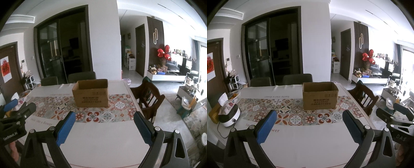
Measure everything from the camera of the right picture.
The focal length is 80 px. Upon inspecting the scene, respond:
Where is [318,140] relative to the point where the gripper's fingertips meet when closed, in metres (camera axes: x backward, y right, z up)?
(-0.204, 0.046, -0.231)

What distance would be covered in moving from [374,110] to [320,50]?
1820 mm

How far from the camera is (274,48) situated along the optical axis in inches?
60.55

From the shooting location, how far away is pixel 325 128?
0.402m

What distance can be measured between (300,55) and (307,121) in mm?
1343

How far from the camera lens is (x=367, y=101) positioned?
74.4 centimetres

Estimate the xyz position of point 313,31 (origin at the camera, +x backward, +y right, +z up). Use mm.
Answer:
(-1278, 85, 1100)

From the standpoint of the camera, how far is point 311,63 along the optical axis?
1579mm

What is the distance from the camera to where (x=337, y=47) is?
348.5cm

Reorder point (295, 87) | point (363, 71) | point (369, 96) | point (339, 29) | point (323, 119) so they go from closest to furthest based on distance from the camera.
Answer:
point (323, 119), point (369, 96), point (295, 87), point (363, 71), point (339, 29)

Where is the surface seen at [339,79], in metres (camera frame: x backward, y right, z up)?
(-3.062, 1.221, 0.330)

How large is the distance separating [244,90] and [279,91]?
0.598m

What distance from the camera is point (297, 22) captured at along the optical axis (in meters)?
1.178

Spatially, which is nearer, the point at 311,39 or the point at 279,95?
the point at 279,95

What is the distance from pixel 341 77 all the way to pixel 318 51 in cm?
220.3

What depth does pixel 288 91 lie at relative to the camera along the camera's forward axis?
0.800 meters

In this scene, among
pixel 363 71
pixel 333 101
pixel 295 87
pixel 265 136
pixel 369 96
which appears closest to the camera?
pixel 265 136

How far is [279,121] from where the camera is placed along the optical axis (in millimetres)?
448

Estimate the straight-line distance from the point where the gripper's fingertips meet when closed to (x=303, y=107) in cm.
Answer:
42.3

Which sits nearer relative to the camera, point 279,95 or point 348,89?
point 279,95

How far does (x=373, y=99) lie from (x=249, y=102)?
3.875 ft

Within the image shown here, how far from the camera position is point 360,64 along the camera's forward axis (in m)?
2.330

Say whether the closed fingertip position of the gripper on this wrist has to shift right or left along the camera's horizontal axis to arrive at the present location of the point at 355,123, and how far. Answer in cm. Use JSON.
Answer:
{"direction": "right", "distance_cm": 5.3}

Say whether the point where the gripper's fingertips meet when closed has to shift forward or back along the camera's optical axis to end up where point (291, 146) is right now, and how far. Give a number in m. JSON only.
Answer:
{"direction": "forward", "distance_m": 0.173}

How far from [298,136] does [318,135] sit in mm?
103

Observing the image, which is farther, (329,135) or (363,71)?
(363,71)

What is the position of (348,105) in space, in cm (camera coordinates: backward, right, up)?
(-56.1, 30.9, -14.2)
